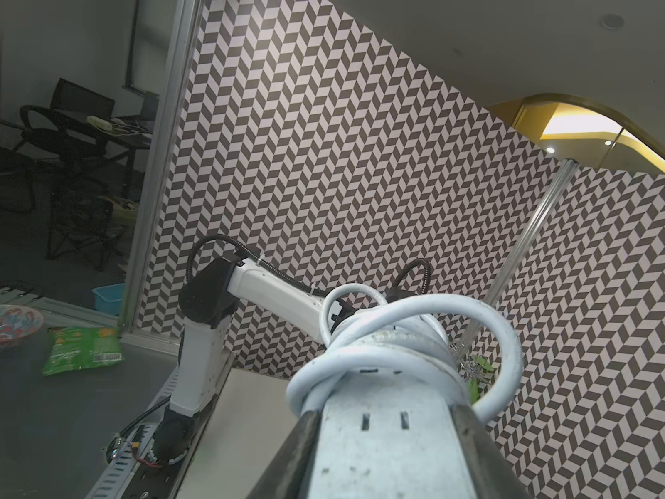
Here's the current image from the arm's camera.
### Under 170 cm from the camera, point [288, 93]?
Yep

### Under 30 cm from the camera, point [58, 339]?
Nope

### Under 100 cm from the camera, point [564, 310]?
Yep

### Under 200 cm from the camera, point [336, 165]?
Yep

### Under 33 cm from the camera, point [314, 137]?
Nope

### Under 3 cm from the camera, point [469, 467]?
Nope

